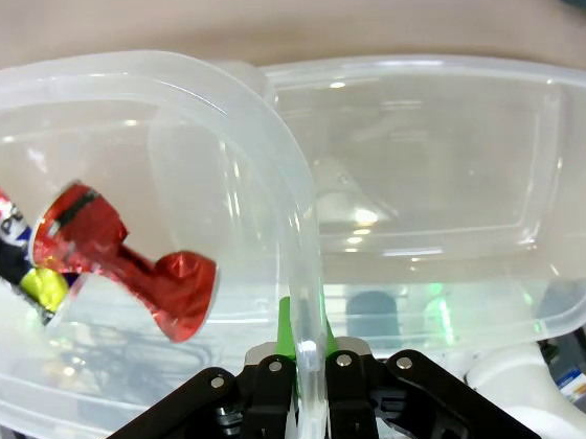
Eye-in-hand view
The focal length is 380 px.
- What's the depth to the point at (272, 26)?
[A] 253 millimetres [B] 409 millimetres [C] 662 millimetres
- A
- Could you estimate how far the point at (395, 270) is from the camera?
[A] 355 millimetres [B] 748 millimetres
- A
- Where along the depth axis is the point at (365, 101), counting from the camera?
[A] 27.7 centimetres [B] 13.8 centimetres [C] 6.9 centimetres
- A
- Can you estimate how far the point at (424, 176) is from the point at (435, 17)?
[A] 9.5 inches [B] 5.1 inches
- B
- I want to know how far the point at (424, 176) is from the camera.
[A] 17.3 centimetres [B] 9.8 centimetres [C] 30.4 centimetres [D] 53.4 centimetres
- C
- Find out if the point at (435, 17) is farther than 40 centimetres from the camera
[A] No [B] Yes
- A
